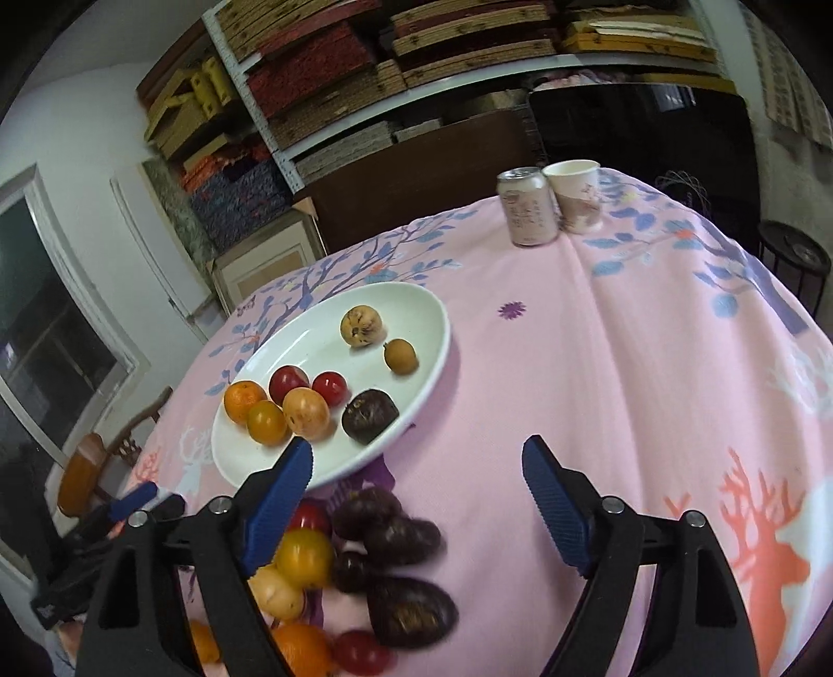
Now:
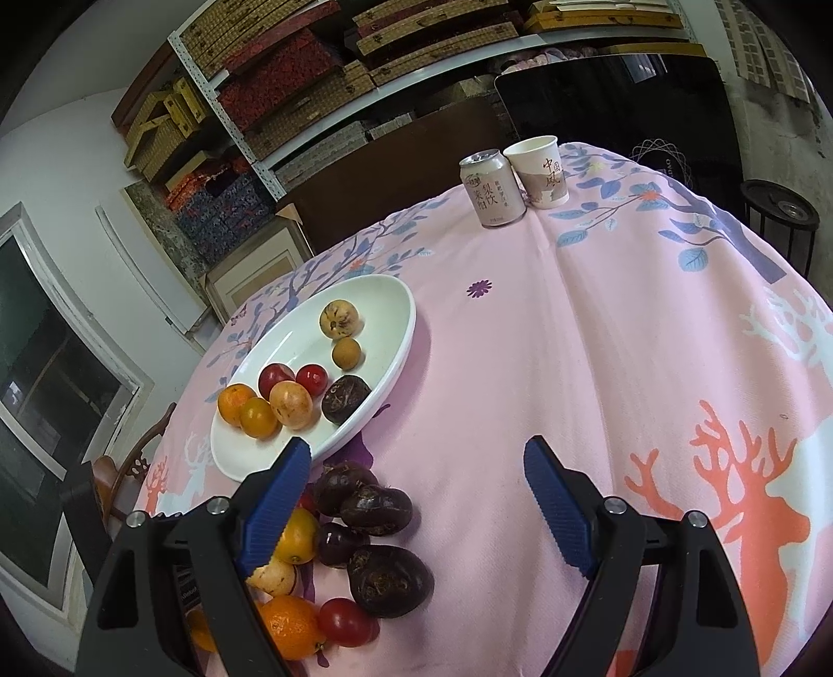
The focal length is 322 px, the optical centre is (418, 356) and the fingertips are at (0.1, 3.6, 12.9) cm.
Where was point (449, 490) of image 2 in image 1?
[478, 521]
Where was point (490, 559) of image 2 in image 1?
[519, 594]
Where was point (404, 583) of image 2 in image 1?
[430, 617]
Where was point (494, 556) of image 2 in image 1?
[523, 592]
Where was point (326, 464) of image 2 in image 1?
[342, 483]
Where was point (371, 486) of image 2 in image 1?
[401, 516]
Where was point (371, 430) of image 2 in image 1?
[395, 452]
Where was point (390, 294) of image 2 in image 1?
[419, 306]
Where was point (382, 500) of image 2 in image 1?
[413, 532]
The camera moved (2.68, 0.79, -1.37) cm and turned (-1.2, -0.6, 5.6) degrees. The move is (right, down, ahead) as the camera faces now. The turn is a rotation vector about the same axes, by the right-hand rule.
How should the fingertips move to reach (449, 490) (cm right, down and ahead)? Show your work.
In image 1: (478, 521)
Lens distortion: too large to triangulate
Depth by eye ≈ 17.9 cm
Right of the camera ≈ 1.8 cm
Down from the camera ≈ 8.0 cm
From the fingertips = (right, down, depth) − fingertips = (1.8, 8.0, 17.9) − (0.1, 3.6, 12.9) = (1.7, 4.4, 5.0) cm
Is that point where the fingertips would close? no
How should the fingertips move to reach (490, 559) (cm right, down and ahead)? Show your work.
In image 1: (519, 594)
Lens distortion: too large to triangulate
Depth by eye ≈ 13.8 cm
Right of the camera ≈ 3.7 cm
Down from the camera ≈ 10.4 cm
From the fingertips = (right, down, depth) − fingertips = (3.7, 10.4, 13.8) − (0.1, 3.6, 12.9) = (3.6, 6.8, 0.9) cm
Is that point where the fingertips would close? no
